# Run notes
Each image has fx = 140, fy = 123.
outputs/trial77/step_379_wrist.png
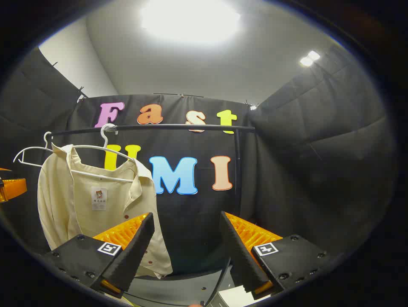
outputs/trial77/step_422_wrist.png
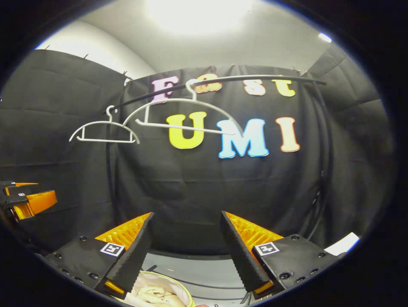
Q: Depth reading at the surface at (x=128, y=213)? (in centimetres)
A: 90.4 centimeters
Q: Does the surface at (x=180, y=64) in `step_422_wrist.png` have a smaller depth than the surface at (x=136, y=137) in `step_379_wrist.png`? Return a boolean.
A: false
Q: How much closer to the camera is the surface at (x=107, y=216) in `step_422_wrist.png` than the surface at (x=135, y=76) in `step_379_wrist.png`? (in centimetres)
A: 115.8 centimeters
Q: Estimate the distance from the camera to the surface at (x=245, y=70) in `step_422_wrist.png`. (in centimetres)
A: 102.8 centimeters
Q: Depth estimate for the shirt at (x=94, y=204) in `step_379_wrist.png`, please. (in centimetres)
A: 29.1 centimeters
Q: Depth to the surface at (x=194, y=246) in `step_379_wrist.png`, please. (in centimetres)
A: 81.1 centimeters
